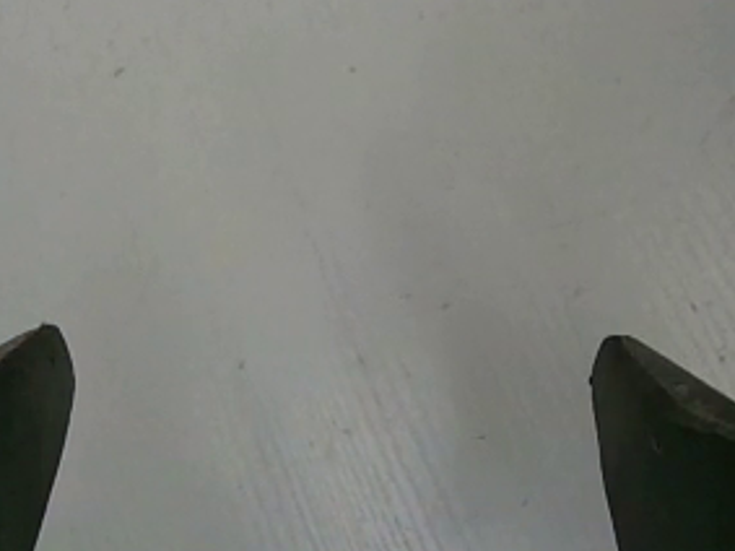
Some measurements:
Tell me the distance from the viewpoint to the spot at pixel (388, 266).
Around 0.271 m.
Need depth of the spot at pixel (312, 482) from the camera.
It's roughly 0.269 m from the lens.
What depth would a depth sensor at the camera report for the spot at pixel (533, 383)?
Approximately 0.257 m.
Can you tell how far the spot at pixel (396, 349) is from the camera?
It's about 0.268 m away.
What's the z-distance of the spot at pixel (512, 281) from the camera?
It's roughly 0.262 m from the lens.
Work out how far the spot at pixel (76, 536) is from the camera's viewpoint.
Looks like 0.286 m.
What's the distance from my viewpoint to the spot at pixel (232, 230)?
Around 0.285 m.
